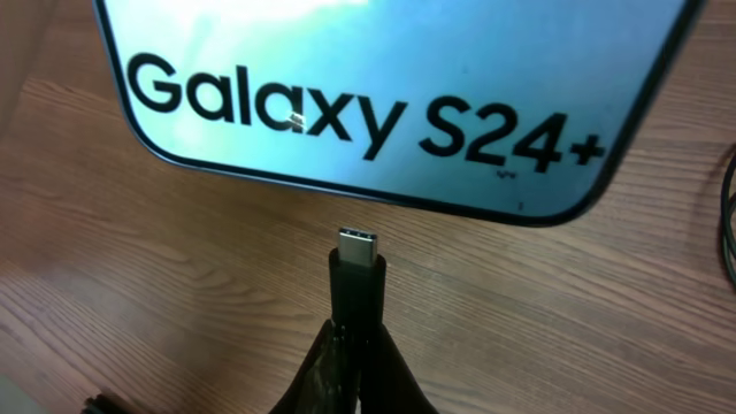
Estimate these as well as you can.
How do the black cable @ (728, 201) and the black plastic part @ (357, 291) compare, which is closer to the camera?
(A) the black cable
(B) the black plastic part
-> B
